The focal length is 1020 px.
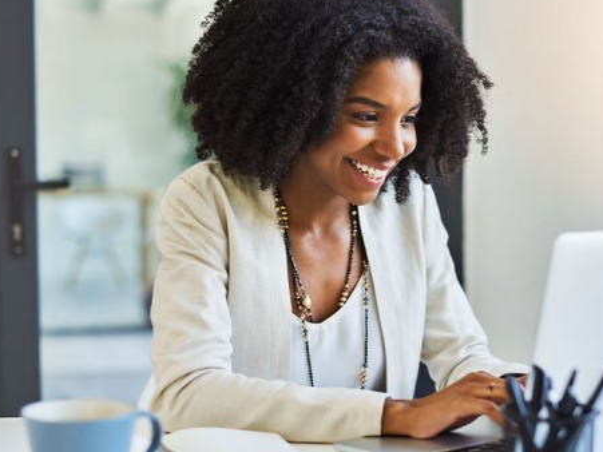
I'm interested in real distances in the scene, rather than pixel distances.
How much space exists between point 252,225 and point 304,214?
5.0 inches

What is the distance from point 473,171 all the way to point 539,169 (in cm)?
25

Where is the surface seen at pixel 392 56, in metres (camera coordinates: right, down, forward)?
(0.14, -0.26, 1.59)

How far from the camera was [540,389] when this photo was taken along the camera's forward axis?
882 millimetres

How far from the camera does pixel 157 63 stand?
2861 mm

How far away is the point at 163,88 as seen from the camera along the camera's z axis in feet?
9.41

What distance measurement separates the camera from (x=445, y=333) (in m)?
1.68

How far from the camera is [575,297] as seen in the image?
0.97m

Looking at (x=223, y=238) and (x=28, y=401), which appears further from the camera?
(x=28, y=401)

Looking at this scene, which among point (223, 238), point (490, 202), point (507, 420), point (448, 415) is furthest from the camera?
point (490, 202)

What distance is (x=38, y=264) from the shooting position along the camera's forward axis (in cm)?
276

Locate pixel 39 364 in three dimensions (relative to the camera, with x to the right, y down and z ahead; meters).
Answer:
(-0.70, 0.37, 2.78)

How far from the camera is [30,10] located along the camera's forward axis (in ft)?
8.96

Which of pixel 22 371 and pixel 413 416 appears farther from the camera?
pixel 22 371

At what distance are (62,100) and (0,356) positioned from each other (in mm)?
706

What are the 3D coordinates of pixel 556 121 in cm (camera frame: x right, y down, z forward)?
(64, -26, 252)

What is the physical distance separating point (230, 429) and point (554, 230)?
1555mm

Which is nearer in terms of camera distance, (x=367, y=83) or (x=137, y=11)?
(x=367, y=83)

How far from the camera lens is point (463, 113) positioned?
1714 mm

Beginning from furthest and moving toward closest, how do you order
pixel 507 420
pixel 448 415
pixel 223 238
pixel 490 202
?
pixel 490 202 → pixel 223 238 → pixel 448 415 → pixel 507 420

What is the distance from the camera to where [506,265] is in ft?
8.75

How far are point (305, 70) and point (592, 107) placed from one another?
113 centimetres

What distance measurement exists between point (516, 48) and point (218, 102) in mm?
1180
